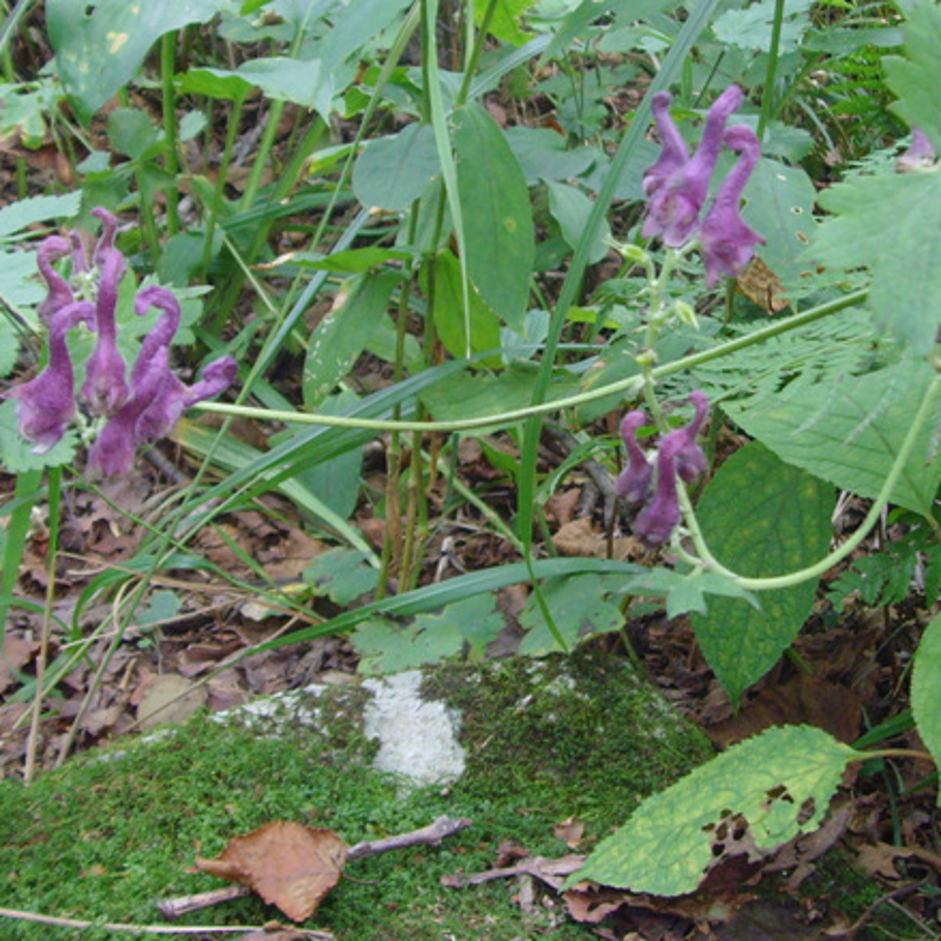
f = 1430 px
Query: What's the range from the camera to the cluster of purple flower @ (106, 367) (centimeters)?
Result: 36.1 cm
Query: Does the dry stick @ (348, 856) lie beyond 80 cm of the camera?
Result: no
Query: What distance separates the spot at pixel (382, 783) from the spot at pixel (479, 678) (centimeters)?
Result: 5.0 cm
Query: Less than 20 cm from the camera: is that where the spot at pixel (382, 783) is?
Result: no
